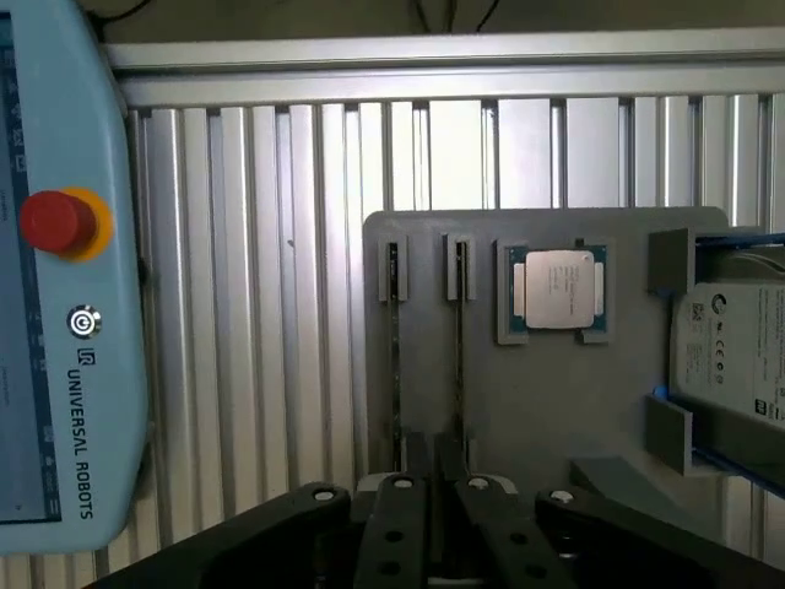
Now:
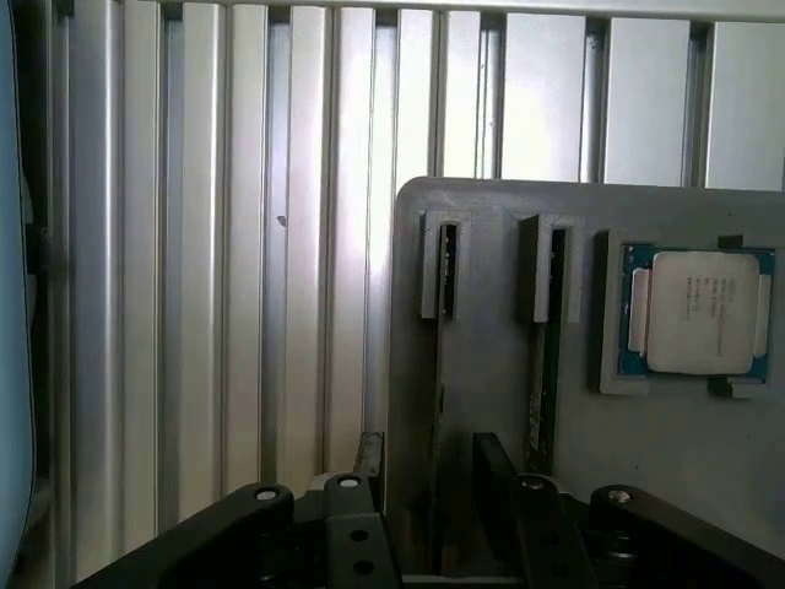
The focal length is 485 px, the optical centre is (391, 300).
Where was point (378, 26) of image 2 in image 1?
[346, 114]
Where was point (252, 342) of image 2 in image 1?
[275, 324]
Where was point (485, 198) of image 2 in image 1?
[419, 222]
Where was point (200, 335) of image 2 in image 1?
[241, 320]
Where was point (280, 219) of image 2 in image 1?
[289, 242]
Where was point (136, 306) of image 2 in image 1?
[199, 303]
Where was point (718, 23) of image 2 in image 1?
[568, 99]
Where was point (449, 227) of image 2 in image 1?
[392, 245]
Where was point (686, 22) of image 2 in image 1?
[547, 99]
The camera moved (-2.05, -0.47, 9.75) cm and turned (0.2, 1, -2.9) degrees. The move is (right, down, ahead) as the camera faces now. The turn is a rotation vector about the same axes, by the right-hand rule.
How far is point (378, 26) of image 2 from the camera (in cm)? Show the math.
Match in image 1: (346, 114)
Lens distortion: small
Corrected for the turn = (346, 114) rotated by (-0.2, -1, 2.9) degrees = (347, 113)
Disparity in y = 113 - 26 = 87 px
Pixels from centre = 113 - 300 = -187 px
Depth = (focal length * move down - pixels from centre * move ahead) / disparity = (485 * (-0.47) - (-187) * 9.75) / 87 = (-227.95 - (-1823.25)) / 87 = 1595.3 / 87 = 18.3 cm
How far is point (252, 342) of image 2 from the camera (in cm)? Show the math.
Match in image 1: (275, 324)
Lens distortion: small
Corrected for the turn = (275, 324) rotated by (-0.2, -1, 2.9) degrees = (265, 320)
Disparity in y = 320 - 342 = -22 px
Pixels from centre = 320 - 300 = 20 px
Depth = (focal length * move down - pixels from centre * move ahead) / disparity = (485 * (-0.47) - 20 * 9.75) / (-22) = (-227.95 - 195) / (-22) = -422.95 / (-22) = 19.2 cm
